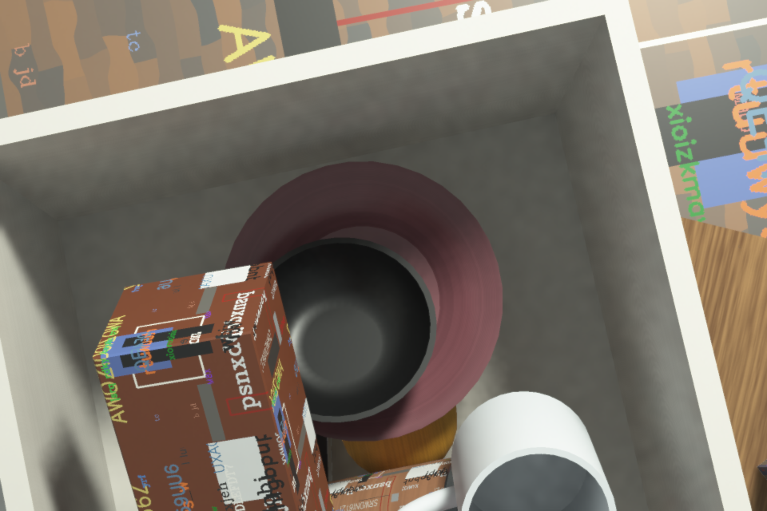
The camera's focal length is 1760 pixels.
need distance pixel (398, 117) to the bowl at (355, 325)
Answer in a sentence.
The distance of pixel (398, 117) from the bowl at (355, 325) is about 10.6 centimetres.
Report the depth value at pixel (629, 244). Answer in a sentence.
Pixel (629, 244) lies at roughly 81.6 centimetres from the camera.
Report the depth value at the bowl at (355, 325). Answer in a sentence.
The estimated depth of the bowl at (355, 325) from the camera is 87.7 centimetres.
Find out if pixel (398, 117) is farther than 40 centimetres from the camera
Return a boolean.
True
